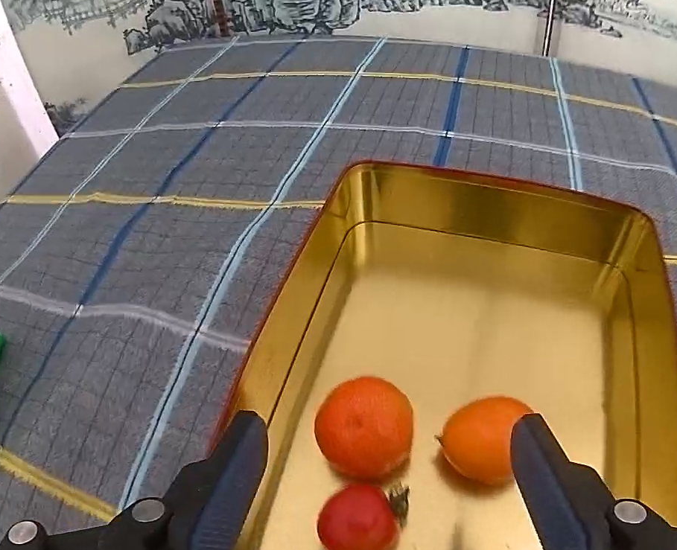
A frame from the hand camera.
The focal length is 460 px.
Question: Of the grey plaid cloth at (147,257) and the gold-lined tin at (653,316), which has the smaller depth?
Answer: the gold-lined tin

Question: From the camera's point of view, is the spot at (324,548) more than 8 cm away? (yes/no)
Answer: yes

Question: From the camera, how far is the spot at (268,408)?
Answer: 20.0 cm

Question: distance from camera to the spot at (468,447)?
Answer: 16.2 cm

